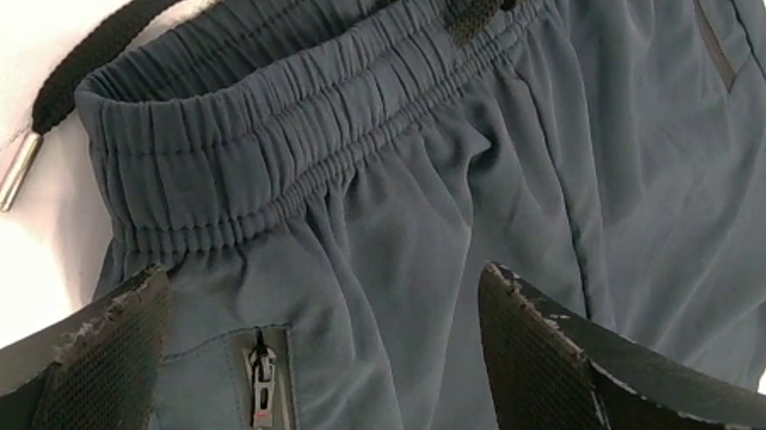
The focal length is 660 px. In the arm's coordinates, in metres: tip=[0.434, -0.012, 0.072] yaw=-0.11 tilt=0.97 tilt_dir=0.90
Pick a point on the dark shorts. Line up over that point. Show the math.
Dark shorts: at (460, 162)
Going straight down, the gripper lands at: (294, 270)
Gap right in the picture ≈ 0.073 m
Gap up in the picture ≈ 0.023 m
Picture right, in the arm's axes = (cos(yaw), sin(yaw)) = (cos(-0.11), sin(-0.11)) = (0.994, -0.110)
Picture up, in the arm's axes = (-sin(yaw), cos(yaw)) = (0.110, 0.994)
Move = gap right * picture right + gap up * picture up = 0.073 * (0.994, -0.110) + 0.023 * (0.110, 0.994) = (0.075, 0.015) m
Goal = tip + move = (0.434, -0.012) + (0.075, 0.015) = (0.509, 0.003) m
Distance to move = sqrt(0.075^2 + 0.015^2) = 0.076 m
Already lined up (within 0.02 m)? 0.076 >= 0.02, so no
